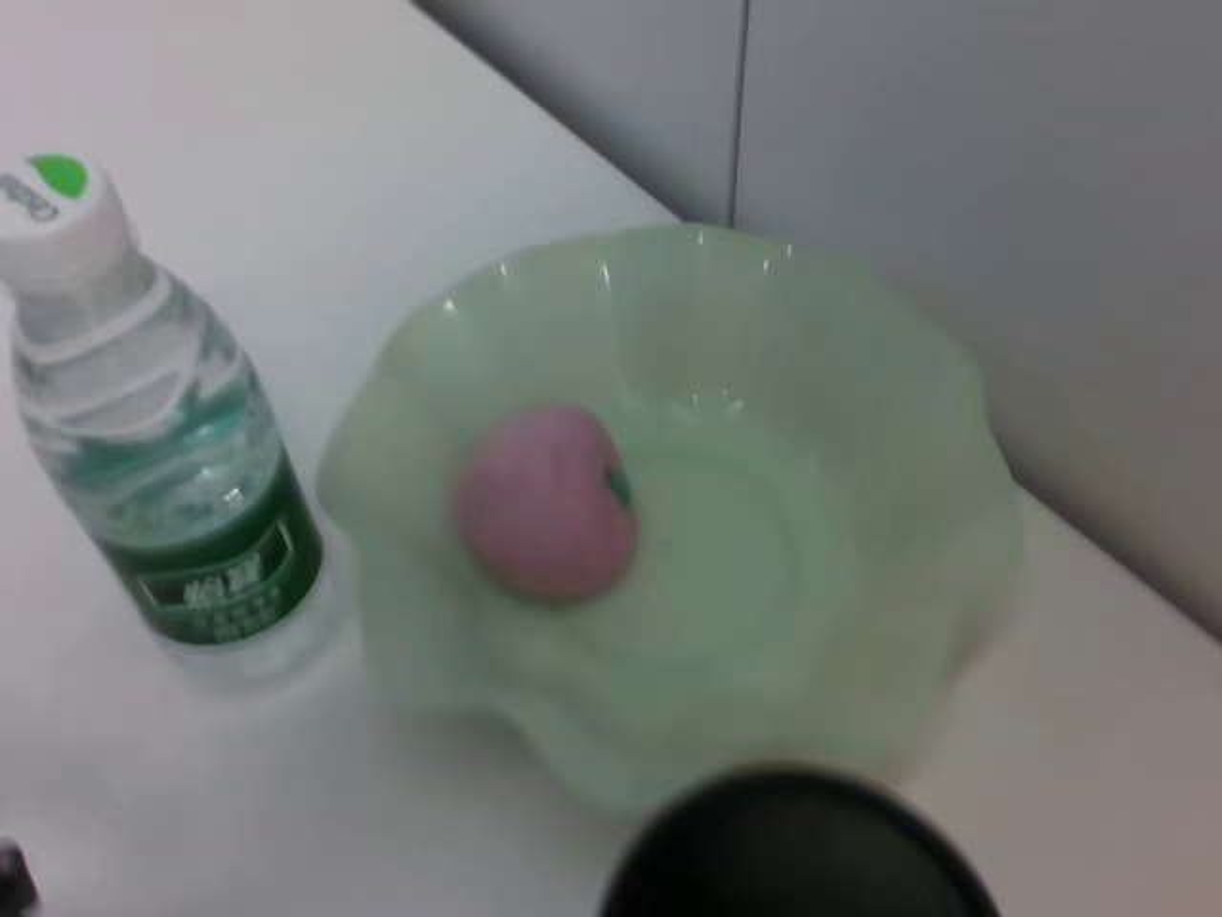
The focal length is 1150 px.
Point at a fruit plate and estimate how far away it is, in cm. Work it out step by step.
Pixel: (841, 575)
Endpoints: (386, 347), (959, 672)
Span in pixels = √((959 − 386)² + (672 − 347)²) = 659 px
Actual span ≈ 21.9 cm
Depth = focal length × actual span ÷ span in pixels = 1150 × 21.9 ÷ 659 = 38.2 cm
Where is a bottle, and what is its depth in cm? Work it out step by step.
Pixel: (163, 480)
Endpoints: (52, 481), (243, 351)
Span in pixels = √((243 − 52)² + (481 − 351)²) = 231 px
Actual span ≈ 5.9 cm
Depth = focal length × actual span ÷ span in pixels = 1150 × 5.9 ÷ 231 = 29.4 cm
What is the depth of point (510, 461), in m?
0.372
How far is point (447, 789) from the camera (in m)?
0.361
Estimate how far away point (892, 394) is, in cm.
40.0
